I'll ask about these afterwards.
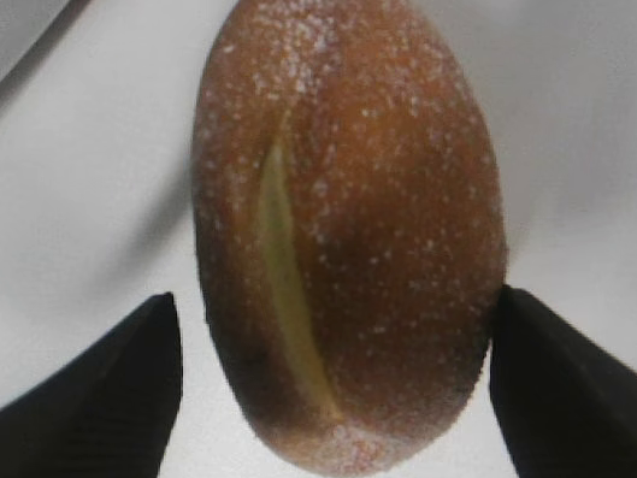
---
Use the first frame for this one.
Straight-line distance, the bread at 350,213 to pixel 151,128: 0.099 m.
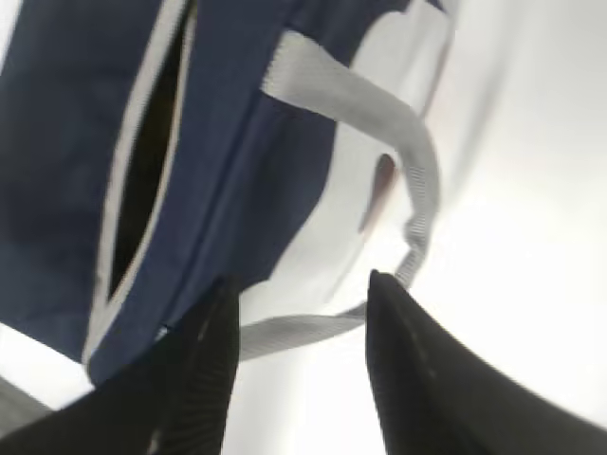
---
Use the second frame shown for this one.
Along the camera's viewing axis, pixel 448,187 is 0.335 m out.
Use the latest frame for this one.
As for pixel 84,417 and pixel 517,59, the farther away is pixel 517,59.
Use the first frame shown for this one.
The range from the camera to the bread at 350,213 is 0.103 m.
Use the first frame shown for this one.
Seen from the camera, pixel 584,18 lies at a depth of 0.154 m.
